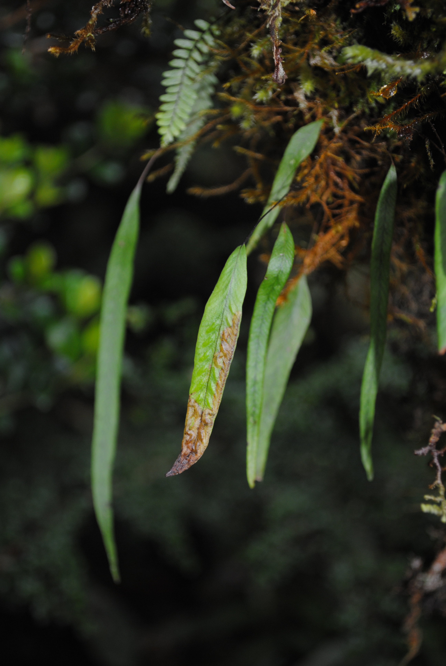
(1) How far should the jaws open to grab the fern plant at [187, 94]? In m, please. Tell me briefly.
Solution: About 0.010 metres across.
(2) larger object among the fern plant at [187, 94] and the narrow lanceolate leaf at [111, 372]? Answer in a sentence.
Solution: bigger is the narrow lanceolate leaf
(3) Work out how far the fern plant at [187, 94] is from the camera's viewpoint. In m, please. Answer in a sentence.
Solution: It's about 0.100 metres away.
(4) Estimate how far from the lens the narrow lanceolate leaf at [111, 372] is. In m, please. Tell me briefly.
Solution: Approximately 0.107 metres.
